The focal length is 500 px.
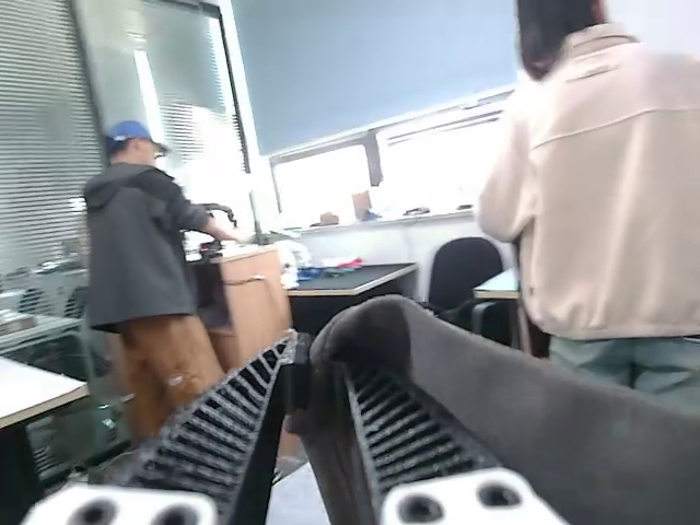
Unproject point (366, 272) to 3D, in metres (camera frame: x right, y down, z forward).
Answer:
(0.146, 0.076, 2.487)

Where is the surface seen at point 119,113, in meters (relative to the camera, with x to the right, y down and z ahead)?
(-1.249, -0.828, 2.859)

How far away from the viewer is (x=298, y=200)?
297.5 cm

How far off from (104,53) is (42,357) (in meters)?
1.676

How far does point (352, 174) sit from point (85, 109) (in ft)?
4.994

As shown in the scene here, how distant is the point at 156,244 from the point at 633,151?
1478mm

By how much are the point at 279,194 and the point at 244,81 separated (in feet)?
2.468

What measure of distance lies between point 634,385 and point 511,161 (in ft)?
1.797

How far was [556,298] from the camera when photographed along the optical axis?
1.081 metres

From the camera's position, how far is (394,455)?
8.5 cm

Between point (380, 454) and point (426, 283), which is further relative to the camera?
point (426, 283)

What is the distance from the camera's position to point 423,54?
234.0 cm

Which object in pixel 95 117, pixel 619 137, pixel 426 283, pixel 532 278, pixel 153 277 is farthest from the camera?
pixel 95 117

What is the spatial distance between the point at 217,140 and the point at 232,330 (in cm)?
163.1

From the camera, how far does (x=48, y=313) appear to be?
2.656m

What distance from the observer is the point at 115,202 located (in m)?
1.730

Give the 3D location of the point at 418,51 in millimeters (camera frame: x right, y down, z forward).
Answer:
(380, -971, 2353)

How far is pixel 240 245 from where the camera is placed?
216.0cm

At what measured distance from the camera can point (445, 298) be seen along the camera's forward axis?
90.16 inches

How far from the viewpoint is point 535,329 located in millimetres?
1290

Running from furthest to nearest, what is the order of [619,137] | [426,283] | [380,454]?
[426,283] > [619,137] > [380,454]

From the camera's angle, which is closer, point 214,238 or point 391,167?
point 214,238

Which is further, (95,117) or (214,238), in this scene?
(95,117)
